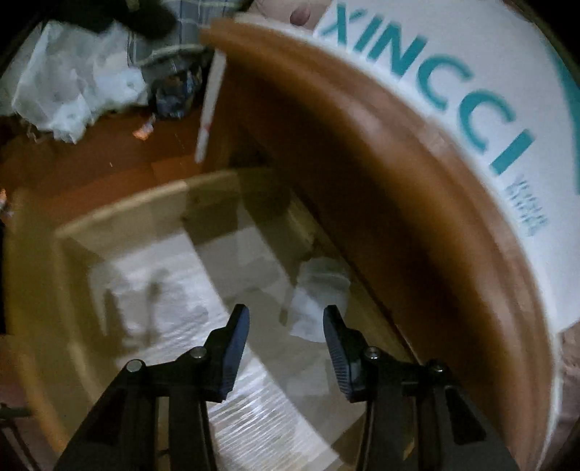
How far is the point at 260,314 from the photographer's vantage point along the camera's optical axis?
0.229 metres

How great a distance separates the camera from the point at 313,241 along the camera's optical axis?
299mm

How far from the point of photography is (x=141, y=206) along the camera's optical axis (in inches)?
6.49

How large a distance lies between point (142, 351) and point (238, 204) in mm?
200

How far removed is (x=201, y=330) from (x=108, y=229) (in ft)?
0.433

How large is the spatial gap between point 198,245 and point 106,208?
0.374ft

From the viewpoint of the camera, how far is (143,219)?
0.178 metres

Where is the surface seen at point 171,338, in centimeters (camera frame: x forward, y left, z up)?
(18.3, 11.0, -8.6)

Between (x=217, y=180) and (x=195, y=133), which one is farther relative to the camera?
(x=195, y=133)

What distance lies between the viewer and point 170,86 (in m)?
0.569

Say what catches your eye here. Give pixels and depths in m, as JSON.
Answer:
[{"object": "white liner", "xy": [261, 398], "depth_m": 0.184}, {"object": "open drawer", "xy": [121, 205], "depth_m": 0.154}]

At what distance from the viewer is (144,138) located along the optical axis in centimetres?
61.4

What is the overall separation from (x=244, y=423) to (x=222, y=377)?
0.528 feet

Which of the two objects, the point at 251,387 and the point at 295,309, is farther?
the point at 295,309

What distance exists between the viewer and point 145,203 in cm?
16.6

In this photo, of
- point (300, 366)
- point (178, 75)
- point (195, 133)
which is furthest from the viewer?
point (195, 133)

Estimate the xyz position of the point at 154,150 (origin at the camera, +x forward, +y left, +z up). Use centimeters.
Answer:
(60.8, 44.5, 33.9)

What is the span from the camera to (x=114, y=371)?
0.458 feet
